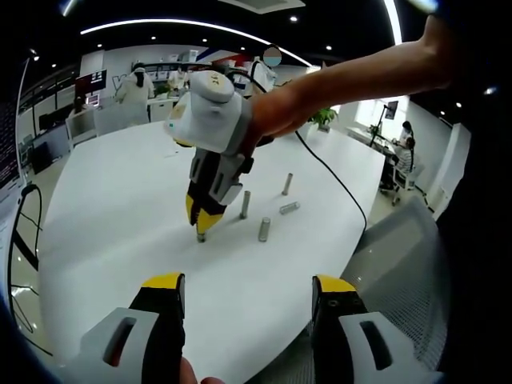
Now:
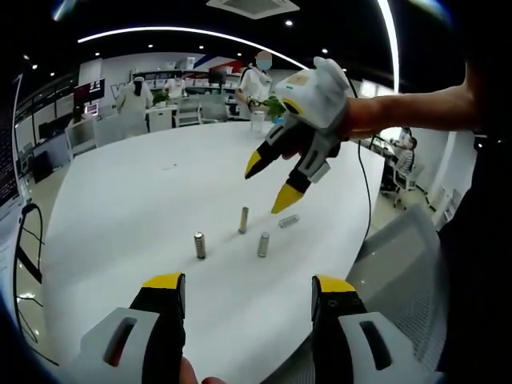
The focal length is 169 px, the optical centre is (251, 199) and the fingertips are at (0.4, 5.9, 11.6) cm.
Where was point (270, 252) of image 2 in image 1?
[271, 237]
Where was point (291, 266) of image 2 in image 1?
[292, 252]
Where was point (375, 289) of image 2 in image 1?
[372, 279]
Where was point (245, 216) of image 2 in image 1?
[246, 201]
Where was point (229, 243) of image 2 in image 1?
[230, 227]
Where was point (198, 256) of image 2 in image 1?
[198, 240]
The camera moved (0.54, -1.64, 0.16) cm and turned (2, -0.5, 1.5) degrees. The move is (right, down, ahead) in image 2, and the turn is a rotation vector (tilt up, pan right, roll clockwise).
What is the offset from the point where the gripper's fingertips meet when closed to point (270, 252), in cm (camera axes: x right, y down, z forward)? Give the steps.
Match in image 1: (271, 237)
Lens distortion: small
Without the rotation = (271, 237) rotated by (-2, 0.5, -1.5) degrees = (274, 243)
Shift in y = 243 - 252 = -9 px, too small to triangulate
Depth by eye ~ 29.9 cm
Right of the camera ~ 3.5 cm
Down from the camera ~ 9.6 cm
Offset = (right, down, depth) - fingertips = (3.5, 9.6, 29.9) - (0.4, 5.9, 11.6) = (3.1, 3.7, 18.3) cm
Between the fingers? no
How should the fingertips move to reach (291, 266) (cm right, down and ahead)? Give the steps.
Match in image 1: (292, 252)
Lens distortion: small
Without the rotation = (292, 252) rotated by (-2, 0.5, -1.5) degrees = (296, 258)
Shift in y = 258 - 266 = -8 px, too small to triangulate
Depth by eye ~ 27.6 cm
Right of the camera ~ 7.0 cm
Down from the camera ~ 11.7 cm
Offset = (right, down, depth) - fingertips = (7.0, 11.7, 27.6) - (0.4, 5.9, 11.6) = (6.6, 5.8, 16.0) cm
Between the fingers? no
